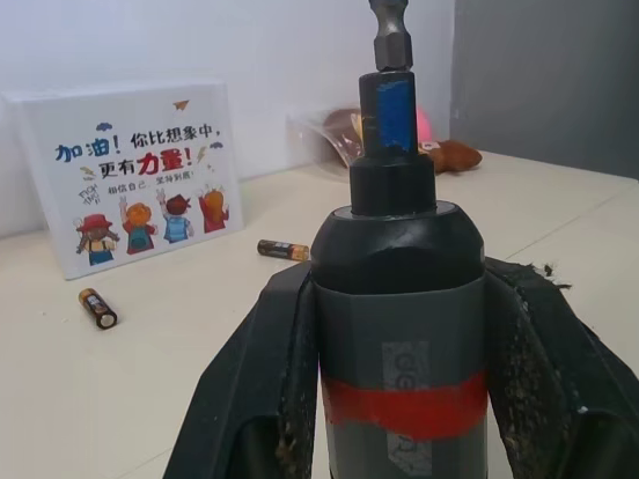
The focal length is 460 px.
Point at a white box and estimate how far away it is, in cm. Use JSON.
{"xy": [131, 172], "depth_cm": 40.1}
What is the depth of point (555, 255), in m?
0.408
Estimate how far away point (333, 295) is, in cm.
8.2
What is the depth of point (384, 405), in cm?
8.2
